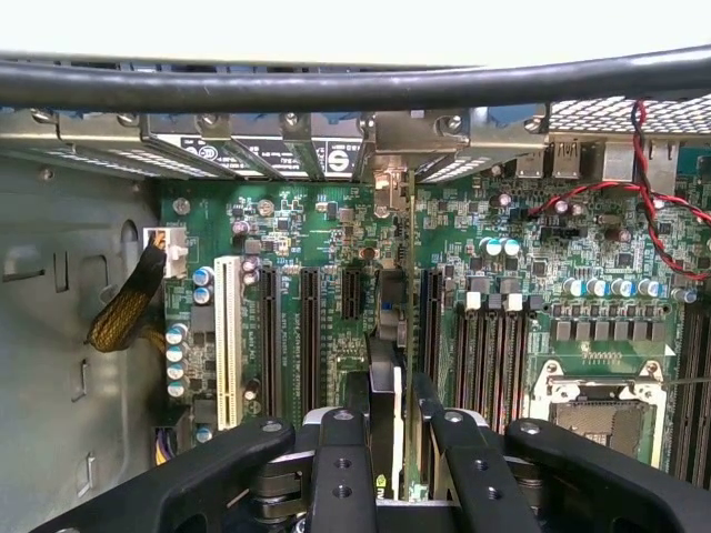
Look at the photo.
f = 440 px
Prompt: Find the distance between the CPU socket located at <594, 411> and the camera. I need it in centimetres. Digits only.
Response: 23.5

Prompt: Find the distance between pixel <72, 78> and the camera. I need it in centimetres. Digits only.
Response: 6.8

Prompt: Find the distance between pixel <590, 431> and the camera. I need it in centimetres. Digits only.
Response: 23.6

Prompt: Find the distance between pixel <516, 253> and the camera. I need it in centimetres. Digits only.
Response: 22.1

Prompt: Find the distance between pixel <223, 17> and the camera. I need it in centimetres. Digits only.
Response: 6.5

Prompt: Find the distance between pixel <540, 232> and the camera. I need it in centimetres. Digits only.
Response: 22.5

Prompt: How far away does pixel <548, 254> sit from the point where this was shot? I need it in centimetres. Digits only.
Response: 22.6

